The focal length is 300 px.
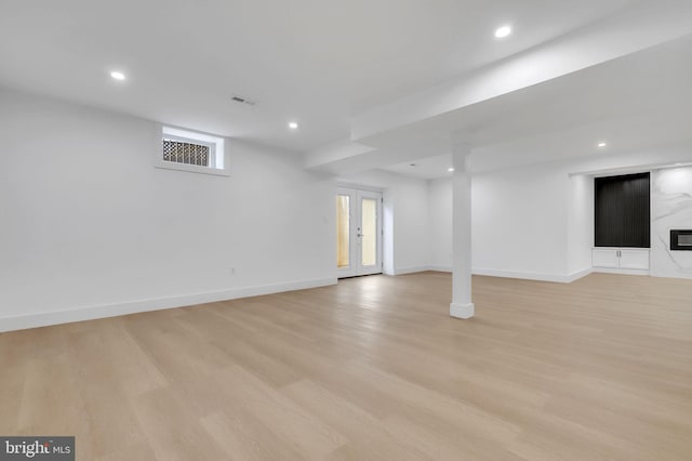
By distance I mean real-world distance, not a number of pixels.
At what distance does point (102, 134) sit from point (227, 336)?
331 cm

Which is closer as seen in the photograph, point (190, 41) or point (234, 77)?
point (190, 41)

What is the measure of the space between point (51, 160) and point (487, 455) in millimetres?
5403

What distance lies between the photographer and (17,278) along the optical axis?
3609 mm

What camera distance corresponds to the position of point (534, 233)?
7.31 meters

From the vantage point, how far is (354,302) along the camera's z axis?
5078 millimetres

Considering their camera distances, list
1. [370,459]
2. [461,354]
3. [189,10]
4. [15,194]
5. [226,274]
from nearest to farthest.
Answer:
[370,459]
[189,10]
[461,354]
[15,194]
[226,274]

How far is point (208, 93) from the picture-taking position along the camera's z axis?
3.67 m

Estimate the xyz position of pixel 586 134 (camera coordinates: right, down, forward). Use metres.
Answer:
(4.08, -1.62, 5.12)

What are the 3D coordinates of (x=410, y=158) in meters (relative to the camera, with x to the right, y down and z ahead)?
(1.20, -1.34, 5.64)

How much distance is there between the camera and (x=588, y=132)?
16.4 ft

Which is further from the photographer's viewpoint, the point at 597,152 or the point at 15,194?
the point at 597,152

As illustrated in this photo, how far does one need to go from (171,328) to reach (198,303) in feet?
4.26

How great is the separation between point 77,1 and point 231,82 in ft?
4.53

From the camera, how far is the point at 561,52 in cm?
253

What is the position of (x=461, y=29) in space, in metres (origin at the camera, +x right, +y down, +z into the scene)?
(0.96, -1.67, 2.51)

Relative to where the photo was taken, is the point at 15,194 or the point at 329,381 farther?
the point at 15,194

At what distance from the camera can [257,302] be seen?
5090 millimetres

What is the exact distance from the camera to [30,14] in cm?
236

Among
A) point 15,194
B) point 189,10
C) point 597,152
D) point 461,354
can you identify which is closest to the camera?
point 189,10

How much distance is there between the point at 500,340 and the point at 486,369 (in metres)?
0.84

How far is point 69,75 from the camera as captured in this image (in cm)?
326

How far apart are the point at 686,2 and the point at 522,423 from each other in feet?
9.75
